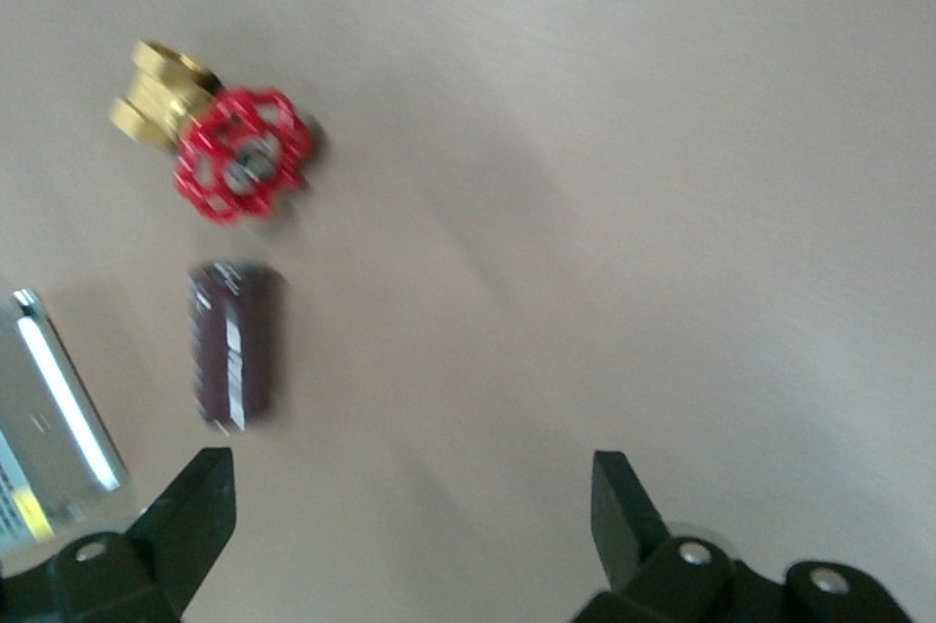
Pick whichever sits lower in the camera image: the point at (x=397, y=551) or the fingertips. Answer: the point at (x=397, y=551)
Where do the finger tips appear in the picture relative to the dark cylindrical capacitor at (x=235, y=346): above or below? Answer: below
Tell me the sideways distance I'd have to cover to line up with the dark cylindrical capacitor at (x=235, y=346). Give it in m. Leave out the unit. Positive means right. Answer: -0.073
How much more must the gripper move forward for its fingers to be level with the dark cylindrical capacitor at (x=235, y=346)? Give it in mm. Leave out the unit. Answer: 72
